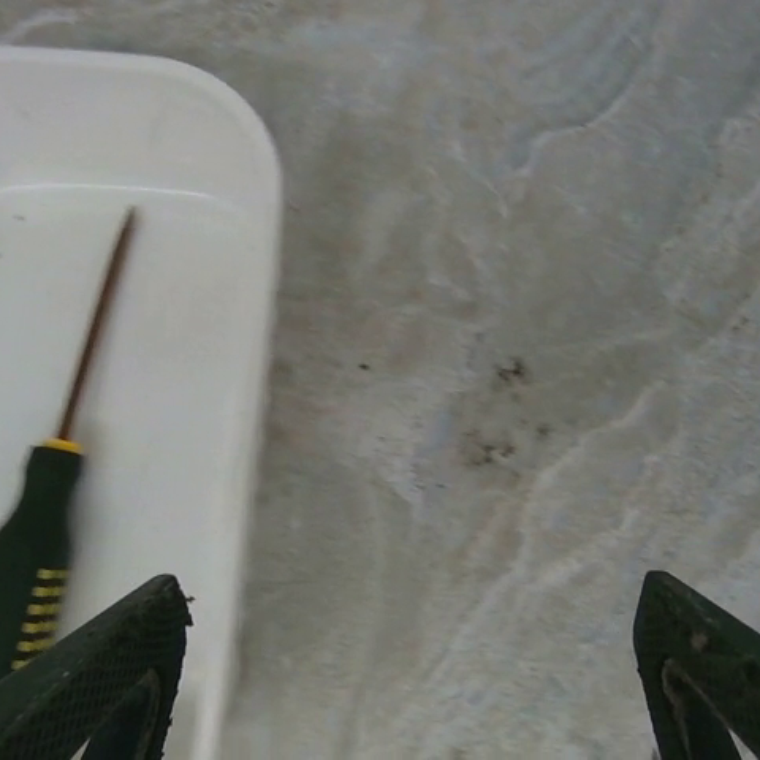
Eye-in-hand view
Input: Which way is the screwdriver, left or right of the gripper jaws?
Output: left
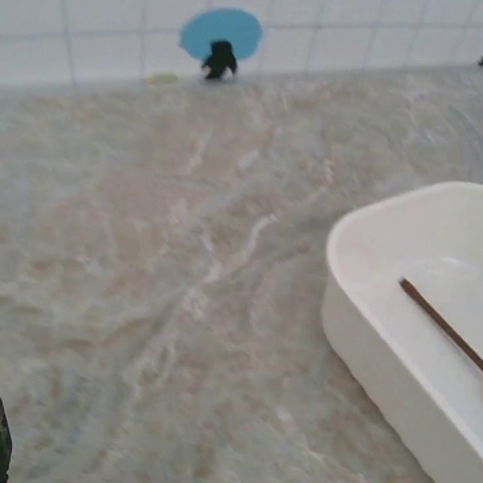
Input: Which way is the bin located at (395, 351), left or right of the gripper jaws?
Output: right
